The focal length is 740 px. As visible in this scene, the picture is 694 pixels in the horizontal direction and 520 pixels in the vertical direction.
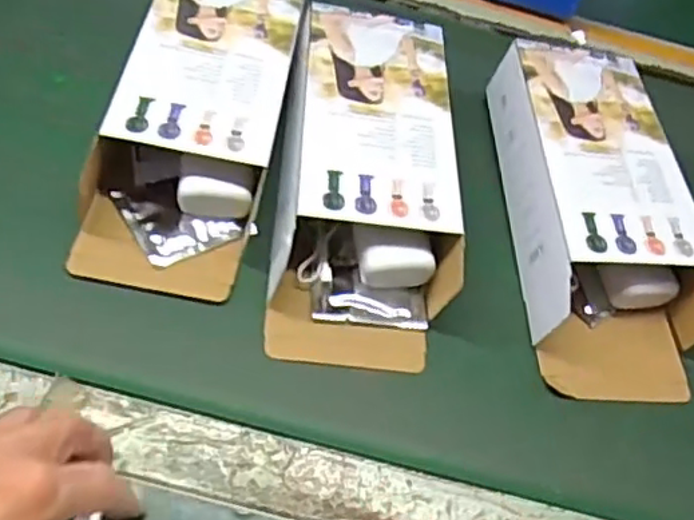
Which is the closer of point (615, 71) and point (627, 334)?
point (627, 334)

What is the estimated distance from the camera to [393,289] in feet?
1.49

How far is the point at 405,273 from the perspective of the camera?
443 millimetres

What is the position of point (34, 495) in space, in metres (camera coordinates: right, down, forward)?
(-0.111, 0.083, 0.262)

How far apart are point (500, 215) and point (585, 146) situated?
0.07 m

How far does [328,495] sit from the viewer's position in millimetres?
373

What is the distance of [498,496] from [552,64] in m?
0.30

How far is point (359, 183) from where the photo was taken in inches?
17.27

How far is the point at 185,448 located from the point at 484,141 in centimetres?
31.5

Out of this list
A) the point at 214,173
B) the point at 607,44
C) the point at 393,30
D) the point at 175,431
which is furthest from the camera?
the point at 607,44

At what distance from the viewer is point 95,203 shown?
1.485 feet

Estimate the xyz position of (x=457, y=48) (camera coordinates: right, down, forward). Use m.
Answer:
(0.092, -0.174, 0.614)

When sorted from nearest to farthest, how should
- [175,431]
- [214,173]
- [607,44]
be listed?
[175,431]
[214,173]
[607,44]

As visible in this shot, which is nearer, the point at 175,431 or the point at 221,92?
the point at 175,431

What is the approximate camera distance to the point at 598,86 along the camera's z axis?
52.2 centimetres

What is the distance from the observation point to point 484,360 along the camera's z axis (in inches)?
17.97

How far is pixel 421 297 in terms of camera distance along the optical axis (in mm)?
456

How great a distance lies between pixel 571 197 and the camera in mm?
459

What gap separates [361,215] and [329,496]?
0.15 meters

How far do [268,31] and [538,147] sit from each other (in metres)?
0.20

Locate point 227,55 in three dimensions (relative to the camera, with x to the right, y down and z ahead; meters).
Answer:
(-0.077, -0.132, 0.480)

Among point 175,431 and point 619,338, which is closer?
point 175,431

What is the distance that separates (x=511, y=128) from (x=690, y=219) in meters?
0.13
